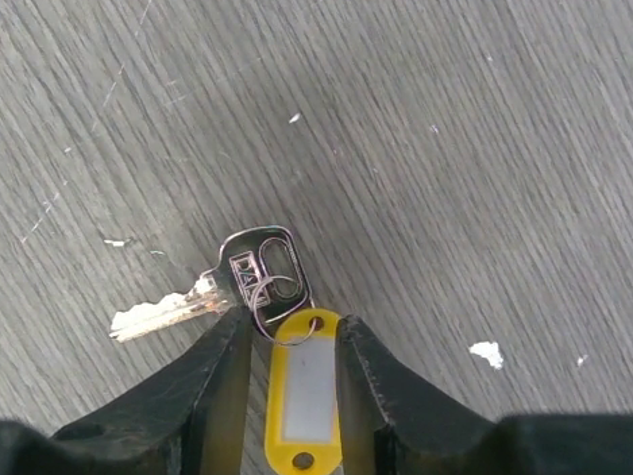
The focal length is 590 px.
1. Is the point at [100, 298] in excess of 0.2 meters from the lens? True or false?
false
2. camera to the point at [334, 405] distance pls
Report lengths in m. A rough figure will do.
0.15 meters
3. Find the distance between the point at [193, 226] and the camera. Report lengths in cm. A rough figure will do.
15 centimeters
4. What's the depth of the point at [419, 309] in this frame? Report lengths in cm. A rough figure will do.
16 centimeters
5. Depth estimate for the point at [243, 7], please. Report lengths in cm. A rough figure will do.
15 centimeters
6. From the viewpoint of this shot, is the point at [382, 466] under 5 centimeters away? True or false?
false
